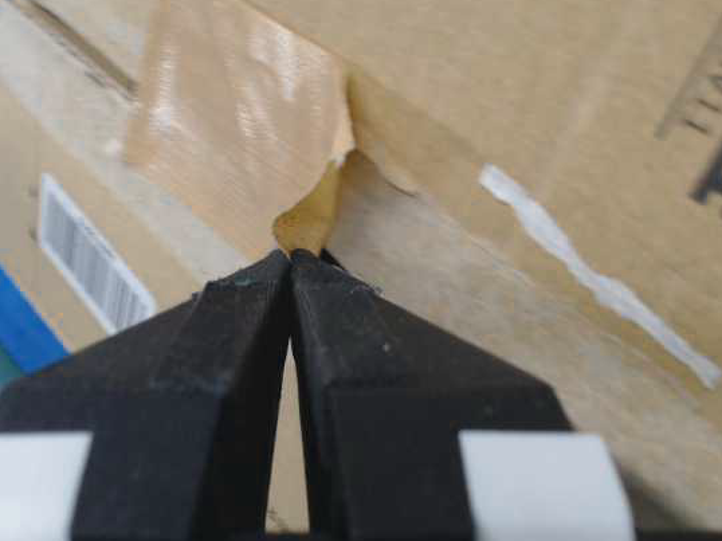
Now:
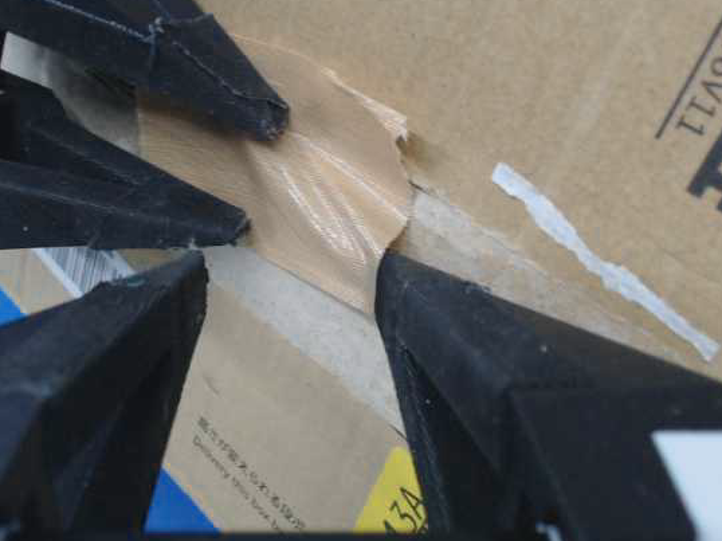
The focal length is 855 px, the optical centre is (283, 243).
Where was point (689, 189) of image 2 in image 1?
[691, 195]
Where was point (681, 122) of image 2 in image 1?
[684, 120]
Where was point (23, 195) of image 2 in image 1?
moved
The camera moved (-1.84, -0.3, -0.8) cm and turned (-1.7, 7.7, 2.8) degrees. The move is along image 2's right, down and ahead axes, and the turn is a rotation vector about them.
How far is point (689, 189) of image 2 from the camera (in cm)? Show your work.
Match in image 1: (691, 195)
Lens distortion: small
Corrected for the turn = (691, 195) rotated by (1.7, -7.7, -2.8) degrees = (555, 156)
Parallax in x = 555 − 689 = -134 px
Pixels from centre = 555 − 283 = 272 px
Depth = (focal length × move right − pixels from centre × move ahead) / parallax = (855 × (-1.84) − 272 × (-0.8)) / (-134) = (-1573.2 − (-217.6)) / (-134) = -1355.6 / (-134) = 10.1 cm
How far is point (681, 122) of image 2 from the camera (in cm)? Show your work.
Match in image 1: (684, 120)
Lens distortion: small
Corrected for the turn = (684, 120) rotated by (1.7, -7.7, -2.8) degrees = (546, 85)
Parallax in x = 546 − 681 = -135 px
Pixels from centre = 546 − 283 = 263 px
Depth = (focal length × move right − pixels from centre × move ahead) / parallax = (855 × (-1.84) − 263 × (-0.8)) / (-135) = (-1573.2 − (-210.4)) / (-135) = -1362.8 / (-135) = 10.1 cm
